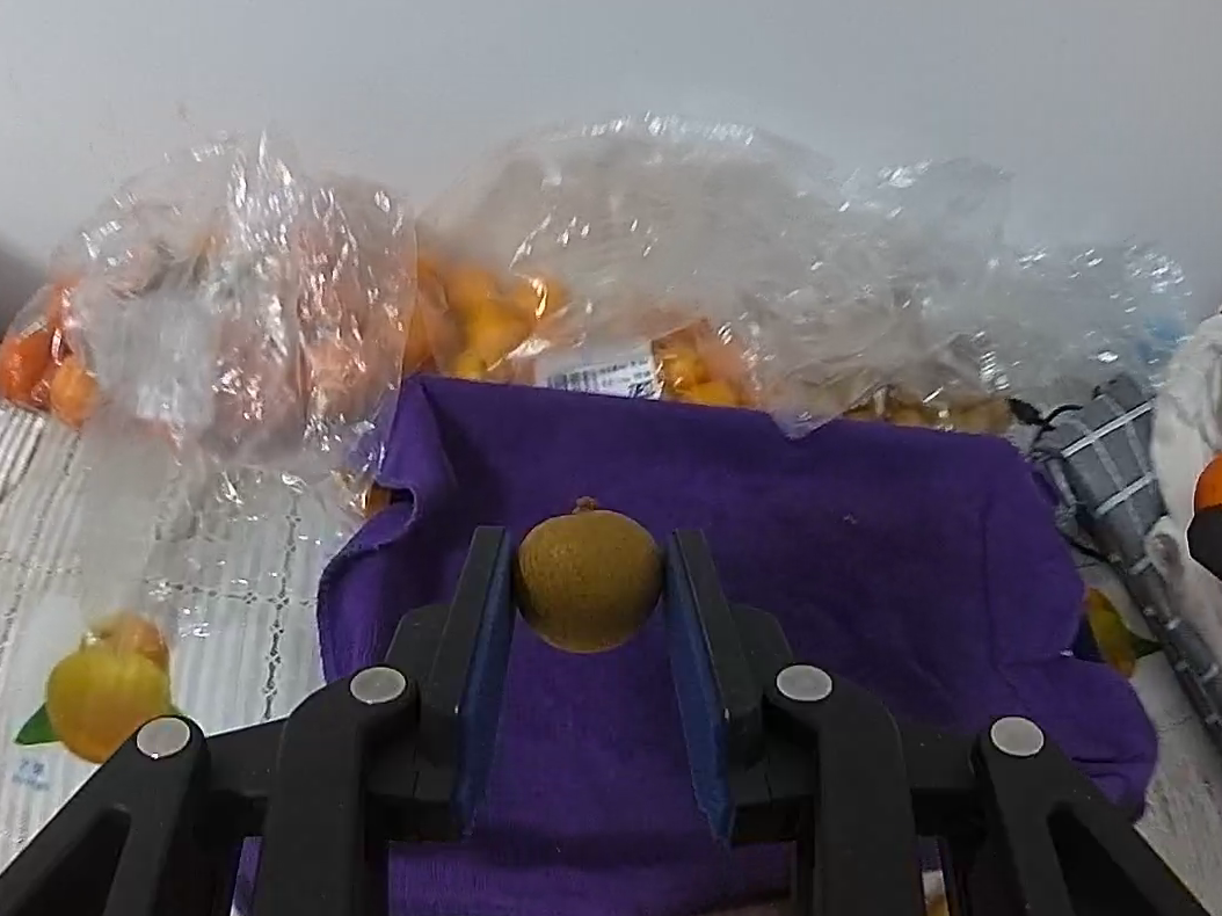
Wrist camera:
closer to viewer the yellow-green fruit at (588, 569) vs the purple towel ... yellow-green fruit
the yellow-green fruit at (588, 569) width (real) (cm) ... 2.4
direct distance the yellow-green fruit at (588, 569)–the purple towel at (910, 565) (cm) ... 27.3
